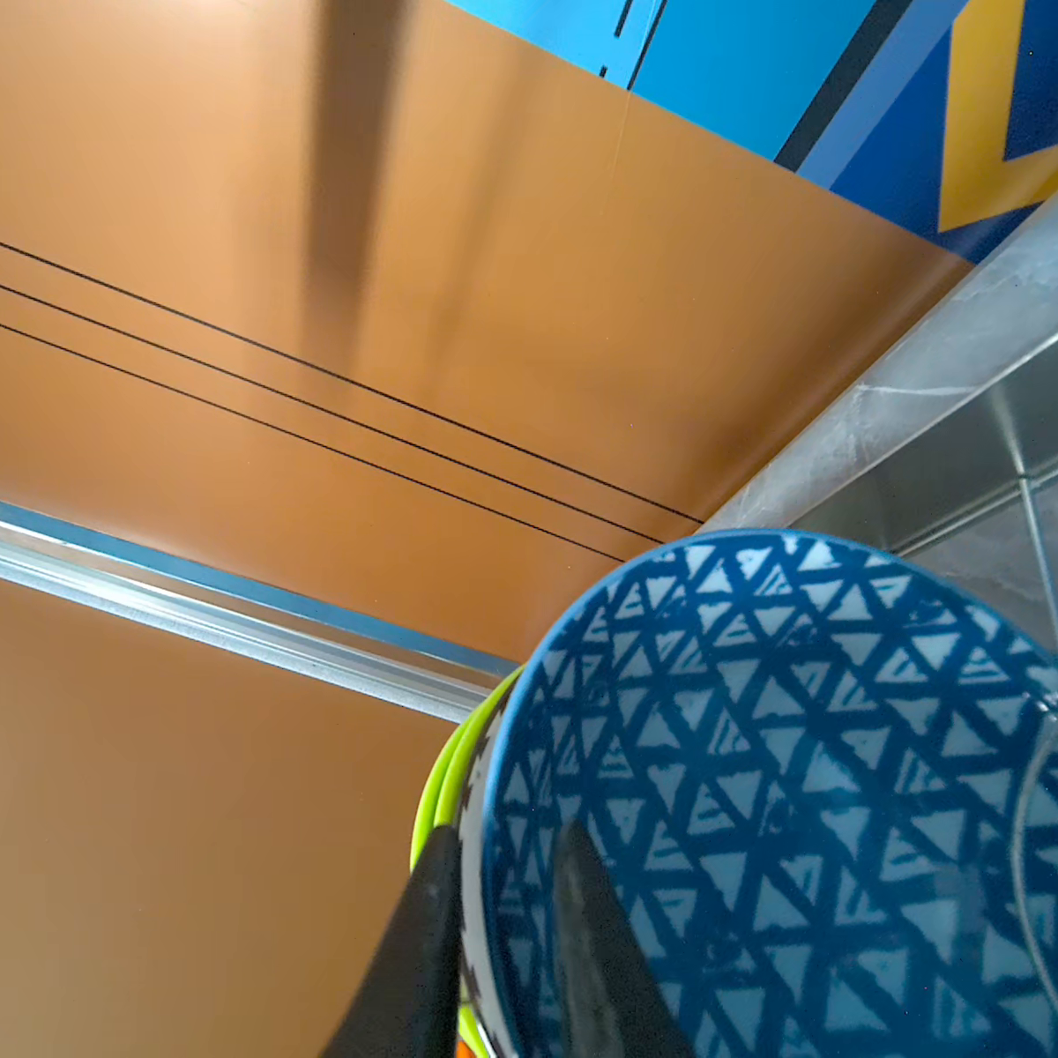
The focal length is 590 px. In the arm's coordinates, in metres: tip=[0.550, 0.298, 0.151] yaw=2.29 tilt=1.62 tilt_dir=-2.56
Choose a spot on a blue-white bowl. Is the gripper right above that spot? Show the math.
Blue-white bowl: at (823, 778)
Spot straight below the gripper: (511, 855)
Error right in the image ~ 0.010 m
Error up in the image ~ 0.037 m
Image right, in the arm's axes = (cos(yaw), sin(yaw)) = (cos(2.29), sin(2.29)) = (-0.659, 0.752)
Image up, in the arm's axes = (-sin(yaw), cos(yaw)) = (-0.752, -0.659)
Move = error right * image right + error up * image up = 0.010 * (-0.659, 0.752) + 0.037 * (-0.752, -0.659) = (-0.034, -0.017) m
New position = tip + move = (0.550, 0.298) + (-0.034, -0.017) = (0.516, 0.281) m
Distance to move = sqrt((-0.034)**2 + (-0.017)**2) = 0.038 m
Lined up (within 0.02 m)? 0.038 >= 0.02, so no
